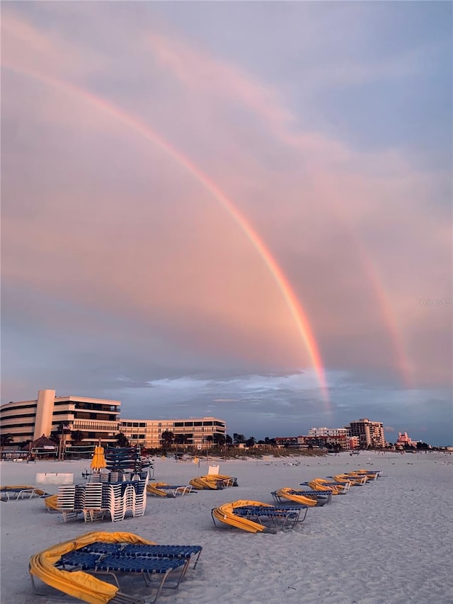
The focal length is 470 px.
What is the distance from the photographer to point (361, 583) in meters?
6.46

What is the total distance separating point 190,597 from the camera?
5906mm

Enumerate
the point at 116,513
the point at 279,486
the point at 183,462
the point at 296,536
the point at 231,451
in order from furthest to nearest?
the point at 231,451 → the point at 183,462 → the point at 279,486 → the point at 116,513 → the point at 296,536

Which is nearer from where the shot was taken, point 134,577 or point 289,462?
point 134,577

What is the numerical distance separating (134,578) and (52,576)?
5.03ft

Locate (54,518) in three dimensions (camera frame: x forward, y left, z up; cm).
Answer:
(1205, 443, -559)

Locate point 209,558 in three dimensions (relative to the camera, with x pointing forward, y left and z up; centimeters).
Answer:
(772, 29, -423)

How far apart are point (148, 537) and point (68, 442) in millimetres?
68306

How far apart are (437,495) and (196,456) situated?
3976 centimetres

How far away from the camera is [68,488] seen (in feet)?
37.0

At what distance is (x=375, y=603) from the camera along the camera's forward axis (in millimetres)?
5707

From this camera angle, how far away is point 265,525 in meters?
10.6

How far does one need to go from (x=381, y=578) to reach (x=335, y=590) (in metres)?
0.96

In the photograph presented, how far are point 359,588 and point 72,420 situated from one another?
261 ft

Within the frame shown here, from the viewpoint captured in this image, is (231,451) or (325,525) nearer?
(325,525)

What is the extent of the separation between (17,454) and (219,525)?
199 feet

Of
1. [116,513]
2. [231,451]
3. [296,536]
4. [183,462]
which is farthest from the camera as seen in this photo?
[231,451]

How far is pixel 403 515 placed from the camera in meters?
12.4

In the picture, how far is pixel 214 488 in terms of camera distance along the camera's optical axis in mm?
19125

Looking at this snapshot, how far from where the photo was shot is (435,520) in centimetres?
1174

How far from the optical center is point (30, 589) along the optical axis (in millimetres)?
6199

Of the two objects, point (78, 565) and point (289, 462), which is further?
point (289, 462)

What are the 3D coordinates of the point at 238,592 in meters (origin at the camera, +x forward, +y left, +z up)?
(6.10, -0.16, -3.79)
